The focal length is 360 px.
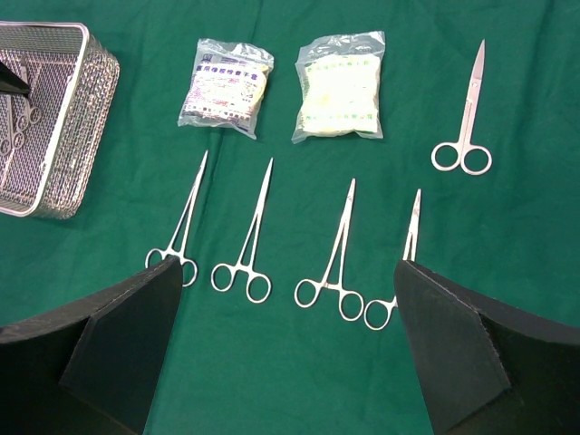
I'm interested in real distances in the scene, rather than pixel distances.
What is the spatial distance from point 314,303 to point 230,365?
0.11 meters

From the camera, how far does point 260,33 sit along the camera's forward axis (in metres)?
0.43

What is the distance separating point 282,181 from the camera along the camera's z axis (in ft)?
1.28

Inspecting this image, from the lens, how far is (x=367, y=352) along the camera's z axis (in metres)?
0.34

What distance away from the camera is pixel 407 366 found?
1.067 feet

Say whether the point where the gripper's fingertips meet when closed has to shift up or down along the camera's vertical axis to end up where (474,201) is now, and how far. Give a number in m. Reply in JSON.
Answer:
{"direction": "up", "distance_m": 0.032}

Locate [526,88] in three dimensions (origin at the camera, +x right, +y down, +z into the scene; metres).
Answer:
(0.223, -0.119, 0.329)

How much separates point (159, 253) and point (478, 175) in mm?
355

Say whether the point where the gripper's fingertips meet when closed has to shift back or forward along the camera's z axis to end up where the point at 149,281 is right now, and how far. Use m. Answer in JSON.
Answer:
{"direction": "back", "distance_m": 0.033}

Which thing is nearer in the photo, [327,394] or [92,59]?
[327,394]

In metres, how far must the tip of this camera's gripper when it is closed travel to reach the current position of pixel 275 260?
0.23

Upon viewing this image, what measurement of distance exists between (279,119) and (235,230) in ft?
0.44

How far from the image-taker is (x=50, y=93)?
1.732 feet

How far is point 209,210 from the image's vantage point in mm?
415

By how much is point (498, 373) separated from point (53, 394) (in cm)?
9.0

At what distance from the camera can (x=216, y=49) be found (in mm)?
417

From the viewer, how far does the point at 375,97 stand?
36.0 cm

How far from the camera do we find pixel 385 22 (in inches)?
15.01

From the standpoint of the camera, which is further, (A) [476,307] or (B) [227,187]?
(B) [227,187]

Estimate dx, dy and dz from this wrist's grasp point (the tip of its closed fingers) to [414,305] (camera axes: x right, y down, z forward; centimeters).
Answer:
(4.7, 1.2, -2.6)

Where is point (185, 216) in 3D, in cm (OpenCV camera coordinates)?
(-12.2, 0.0, 42.4)

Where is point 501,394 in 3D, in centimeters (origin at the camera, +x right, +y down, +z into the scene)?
(4.3, 3.6, 7.2)

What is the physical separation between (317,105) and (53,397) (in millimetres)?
346

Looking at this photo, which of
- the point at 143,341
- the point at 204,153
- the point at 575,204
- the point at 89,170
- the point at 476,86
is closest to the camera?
the point at 143,341

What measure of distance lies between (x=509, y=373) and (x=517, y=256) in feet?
0.95

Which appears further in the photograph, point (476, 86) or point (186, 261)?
point (186, 261)

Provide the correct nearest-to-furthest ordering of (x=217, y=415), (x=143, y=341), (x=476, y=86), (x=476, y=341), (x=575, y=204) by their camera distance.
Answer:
(x=476, y=341), (x=143, y=341), (x=575, y=204), (x=476, y=86), (x=217, y=415)
